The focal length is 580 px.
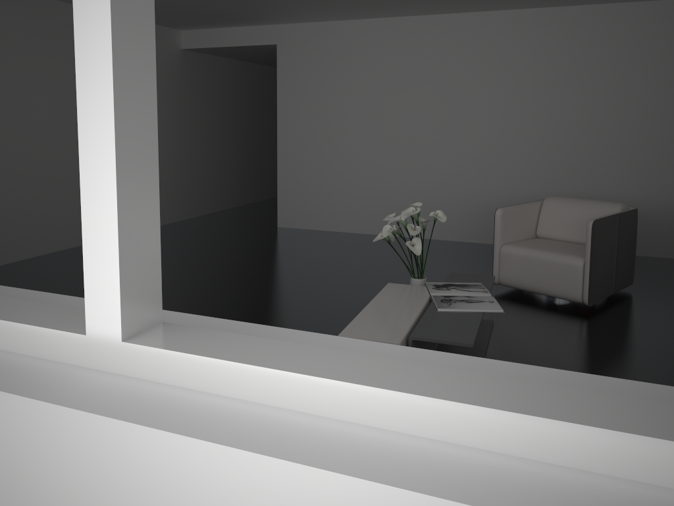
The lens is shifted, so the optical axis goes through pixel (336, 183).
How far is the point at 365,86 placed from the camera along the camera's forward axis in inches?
265

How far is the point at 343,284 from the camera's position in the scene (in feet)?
15.5

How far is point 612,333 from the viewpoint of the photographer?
3666mm

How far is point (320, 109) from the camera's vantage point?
6.96 m

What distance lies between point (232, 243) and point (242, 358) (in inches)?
216

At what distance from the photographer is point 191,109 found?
7858mm

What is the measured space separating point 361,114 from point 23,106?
3.50 m

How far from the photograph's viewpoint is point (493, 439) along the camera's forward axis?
0.78 m

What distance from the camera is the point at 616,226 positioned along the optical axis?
425cm

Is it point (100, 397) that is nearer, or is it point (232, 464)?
point (100, 397)

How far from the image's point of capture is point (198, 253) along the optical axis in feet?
19.0

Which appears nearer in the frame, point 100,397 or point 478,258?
point 100,397

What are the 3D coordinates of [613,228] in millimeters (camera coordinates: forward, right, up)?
(4204, 2003, -330)

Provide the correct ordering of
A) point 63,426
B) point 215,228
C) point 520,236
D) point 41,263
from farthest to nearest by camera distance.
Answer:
point 215,228 > point 41,263 > point 520,236 > point 63,426

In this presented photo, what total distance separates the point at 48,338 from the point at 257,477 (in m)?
0.57

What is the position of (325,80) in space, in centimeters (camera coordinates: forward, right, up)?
(690, -14, 122)

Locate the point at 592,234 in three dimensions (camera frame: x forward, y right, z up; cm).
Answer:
(397, 175, -35)

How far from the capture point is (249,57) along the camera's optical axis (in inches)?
337

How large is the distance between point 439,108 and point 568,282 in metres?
2.84

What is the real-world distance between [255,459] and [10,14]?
5.30 meters

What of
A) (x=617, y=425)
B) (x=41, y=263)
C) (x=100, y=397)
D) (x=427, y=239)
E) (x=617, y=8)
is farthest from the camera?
(x=427, y=239)

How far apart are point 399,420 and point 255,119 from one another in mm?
8873

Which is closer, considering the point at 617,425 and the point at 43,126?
the point at 617,425
